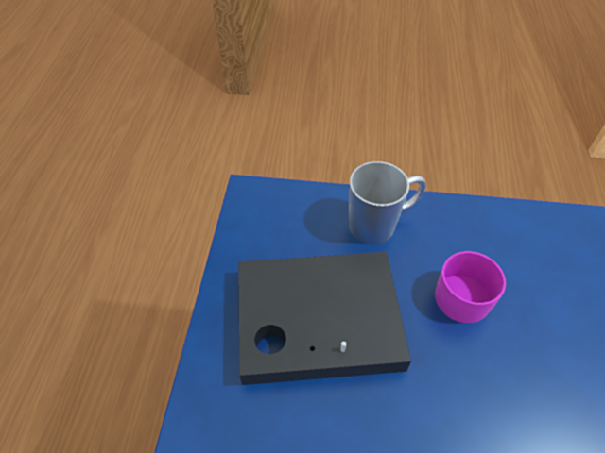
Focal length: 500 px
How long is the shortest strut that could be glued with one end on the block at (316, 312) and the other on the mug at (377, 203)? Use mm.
32
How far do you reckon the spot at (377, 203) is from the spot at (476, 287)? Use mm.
187
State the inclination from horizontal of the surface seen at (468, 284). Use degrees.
0
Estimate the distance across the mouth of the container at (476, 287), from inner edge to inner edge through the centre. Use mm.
74
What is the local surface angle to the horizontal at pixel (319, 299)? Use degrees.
0
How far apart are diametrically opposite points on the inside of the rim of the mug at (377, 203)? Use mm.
75
